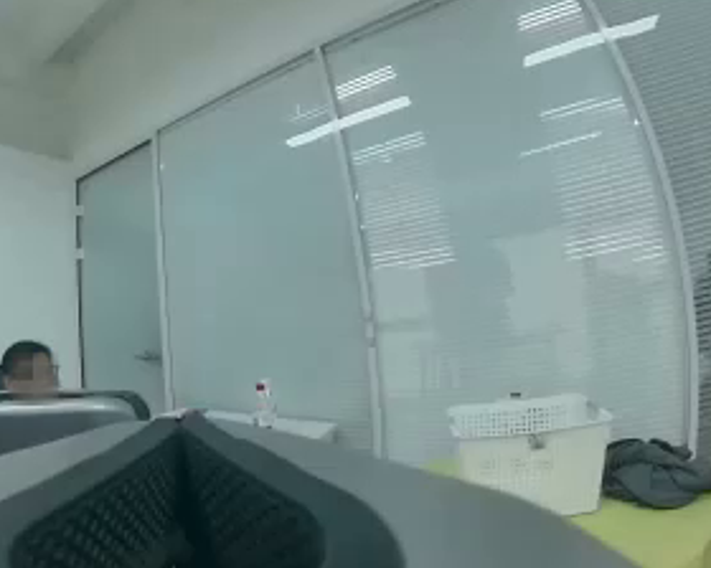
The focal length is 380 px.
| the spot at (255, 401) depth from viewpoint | 1.69 m. |
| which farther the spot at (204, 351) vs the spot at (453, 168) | The spot at (204, 351). |
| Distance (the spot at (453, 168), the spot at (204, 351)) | 1.35 m. |
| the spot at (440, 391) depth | 1.46 m. |
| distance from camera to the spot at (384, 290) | 1.53 m. |
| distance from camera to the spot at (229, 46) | 1.72 m. |
